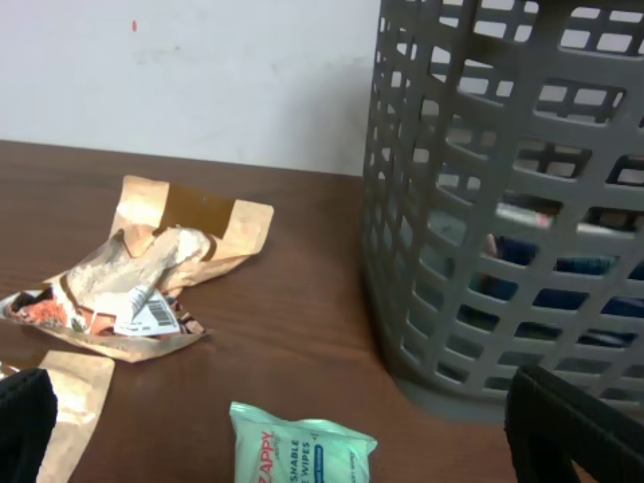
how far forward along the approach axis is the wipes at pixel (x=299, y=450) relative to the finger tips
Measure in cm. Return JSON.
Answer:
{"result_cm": 8.4}
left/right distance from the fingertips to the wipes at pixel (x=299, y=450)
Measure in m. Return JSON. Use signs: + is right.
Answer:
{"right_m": 0.021}
